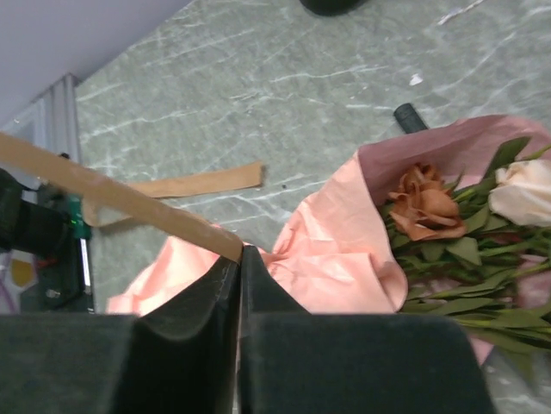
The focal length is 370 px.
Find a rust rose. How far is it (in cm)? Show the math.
Location: (425, 211)
Edges: (392, 218), (449, 196)
Size in the image = √((449 - 392)² + (218 - 196)²) = 61 px
Physical size ≈ 3.8 cm
Depth = focal length · physical size / size in the image = 370 · 3.8 / 61 = 23.0 cm
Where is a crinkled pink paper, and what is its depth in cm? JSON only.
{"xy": [329, 262], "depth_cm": 28.7}
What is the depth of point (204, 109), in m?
0.475
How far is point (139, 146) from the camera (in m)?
0.508
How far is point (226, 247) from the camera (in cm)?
13.0
